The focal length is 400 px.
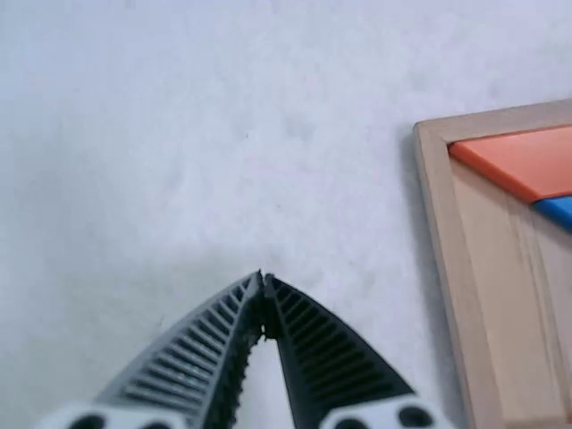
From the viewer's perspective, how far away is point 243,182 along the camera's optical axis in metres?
0.156

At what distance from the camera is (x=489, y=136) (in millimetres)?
145

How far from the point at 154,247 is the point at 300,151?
6.7cm

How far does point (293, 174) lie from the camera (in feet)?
0.509

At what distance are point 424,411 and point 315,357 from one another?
0.026 metres

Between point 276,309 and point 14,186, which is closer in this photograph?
point 276,309

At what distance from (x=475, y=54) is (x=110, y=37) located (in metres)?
0.151

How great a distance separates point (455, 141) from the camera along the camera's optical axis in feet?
0.479

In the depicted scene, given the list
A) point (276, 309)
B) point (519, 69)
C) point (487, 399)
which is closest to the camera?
point (276, 309)

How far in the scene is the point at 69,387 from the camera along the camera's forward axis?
14.7 cm

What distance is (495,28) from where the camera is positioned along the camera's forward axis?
159 millimetres

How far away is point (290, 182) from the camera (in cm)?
15.5

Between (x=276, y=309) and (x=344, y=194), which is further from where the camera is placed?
(x=344, y=194)

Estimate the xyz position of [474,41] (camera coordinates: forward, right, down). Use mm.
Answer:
(159, 74, -68)

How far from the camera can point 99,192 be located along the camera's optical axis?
0.161 m

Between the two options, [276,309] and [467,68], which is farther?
[467,68]

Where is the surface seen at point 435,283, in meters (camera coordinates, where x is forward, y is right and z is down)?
(0.143, 0.053, 0.024)

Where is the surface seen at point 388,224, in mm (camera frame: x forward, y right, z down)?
(148, 38, 3)

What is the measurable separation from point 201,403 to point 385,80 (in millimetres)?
132

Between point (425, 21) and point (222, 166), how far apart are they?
0.100 meters

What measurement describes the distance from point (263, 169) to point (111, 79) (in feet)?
0.251

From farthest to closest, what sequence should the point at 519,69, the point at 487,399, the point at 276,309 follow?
the point at 519,69, the point at 487,399, the point at 276,309

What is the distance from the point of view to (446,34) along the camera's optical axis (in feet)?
0.526
